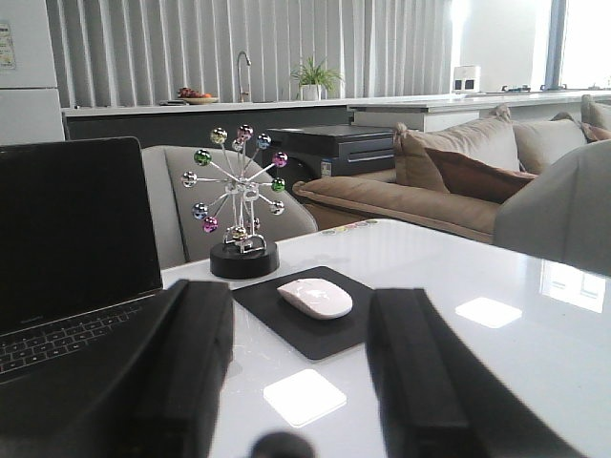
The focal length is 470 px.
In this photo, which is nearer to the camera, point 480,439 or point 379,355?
point 480,439

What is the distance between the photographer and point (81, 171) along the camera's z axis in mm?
565

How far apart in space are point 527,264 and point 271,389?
467 mm

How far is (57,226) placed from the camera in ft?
1.82

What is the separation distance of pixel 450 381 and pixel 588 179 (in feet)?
3.16

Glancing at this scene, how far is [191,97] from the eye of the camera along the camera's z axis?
329.6cm

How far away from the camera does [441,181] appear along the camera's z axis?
1577mm

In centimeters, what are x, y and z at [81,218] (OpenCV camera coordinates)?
(-27.1, 1.3, 56.9)

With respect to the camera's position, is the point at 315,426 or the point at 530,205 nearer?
the point at 315,426

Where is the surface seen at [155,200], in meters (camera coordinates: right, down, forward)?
(-0.286, -0.013, 0.887)

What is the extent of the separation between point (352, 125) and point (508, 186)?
1416 mm

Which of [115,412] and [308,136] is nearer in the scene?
[115,412]

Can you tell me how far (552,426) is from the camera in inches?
14.71

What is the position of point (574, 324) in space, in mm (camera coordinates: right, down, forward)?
(301, 131, 530)

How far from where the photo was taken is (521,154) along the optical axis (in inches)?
85.32

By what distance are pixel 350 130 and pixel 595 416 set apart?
1.84 m

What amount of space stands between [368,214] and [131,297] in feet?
3.30

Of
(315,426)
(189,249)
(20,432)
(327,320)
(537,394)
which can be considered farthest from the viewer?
(189,249)

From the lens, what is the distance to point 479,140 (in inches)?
75.65

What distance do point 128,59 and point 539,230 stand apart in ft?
10.88

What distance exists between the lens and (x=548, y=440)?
6.7 centimetres

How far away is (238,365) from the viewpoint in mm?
464

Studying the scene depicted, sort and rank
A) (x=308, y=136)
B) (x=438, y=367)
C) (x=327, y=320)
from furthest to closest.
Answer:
(x=308, y=136)
(x=327, y=320)
(x=438, y=367)
